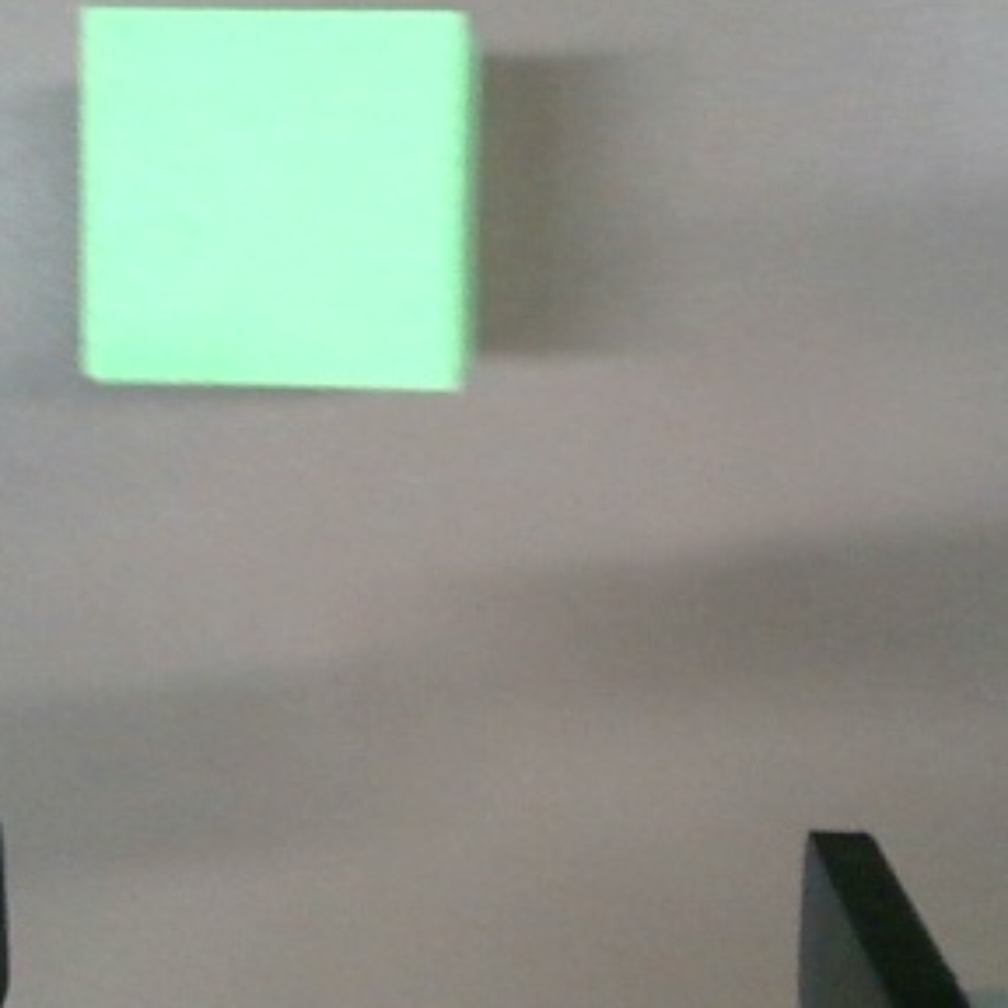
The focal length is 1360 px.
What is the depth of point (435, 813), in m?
0.289
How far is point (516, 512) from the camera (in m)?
0.282
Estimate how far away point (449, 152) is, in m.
0.218
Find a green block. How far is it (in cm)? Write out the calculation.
Location: (274, 152)
Edge pixels: (83, 196), (472, 200)
Size in the image = sqrt((472 - 83)**2 + (200 - 196)**2) = 389 px
Actual size ~ 6.3 cm
Distance from the camera = focal length * actual size / size in the image = 1360 * 6.3 / 389 = 22.0 cm
